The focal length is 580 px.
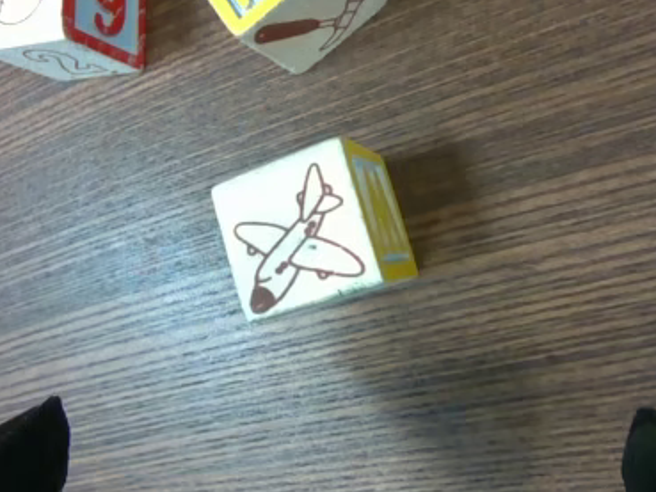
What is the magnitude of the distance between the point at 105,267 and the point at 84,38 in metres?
0.064

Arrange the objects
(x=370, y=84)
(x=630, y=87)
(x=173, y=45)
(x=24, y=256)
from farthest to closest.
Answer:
(x=24, y=256) → (x=173, y=45) → (x=370, y=84) → (x=630, y=87)

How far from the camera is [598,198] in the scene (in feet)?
0.395

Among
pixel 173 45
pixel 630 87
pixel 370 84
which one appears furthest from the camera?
pixel 173 45

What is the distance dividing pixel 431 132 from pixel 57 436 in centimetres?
9.7

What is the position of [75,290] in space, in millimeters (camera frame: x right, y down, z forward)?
(-75, 13, 175)

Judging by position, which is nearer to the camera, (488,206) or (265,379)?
(488,206)

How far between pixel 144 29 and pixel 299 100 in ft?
0.175

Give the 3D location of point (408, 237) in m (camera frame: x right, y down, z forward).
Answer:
(0.019, -0.002, 0.135)

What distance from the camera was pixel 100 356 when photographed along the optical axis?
17.1 cm

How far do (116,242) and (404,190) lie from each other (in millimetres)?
86

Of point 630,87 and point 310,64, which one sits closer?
point 630,87

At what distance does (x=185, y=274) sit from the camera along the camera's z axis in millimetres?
160

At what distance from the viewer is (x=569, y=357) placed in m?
0.123

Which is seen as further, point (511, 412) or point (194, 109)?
point (194, 109)

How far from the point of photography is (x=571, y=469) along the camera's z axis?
12.4 centimetres

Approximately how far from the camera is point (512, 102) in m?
0.127

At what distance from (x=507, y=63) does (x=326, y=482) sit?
109 millimetres

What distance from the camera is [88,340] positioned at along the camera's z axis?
173 millimetres

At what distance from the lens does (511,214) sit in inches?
5.02

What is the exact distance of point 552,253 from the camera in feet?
0.408

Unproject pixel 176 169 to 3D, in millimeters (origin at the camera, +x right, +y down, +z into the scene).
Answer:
(-42, -21, 161)

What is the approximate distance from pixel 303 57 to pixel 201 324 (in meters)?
0.075
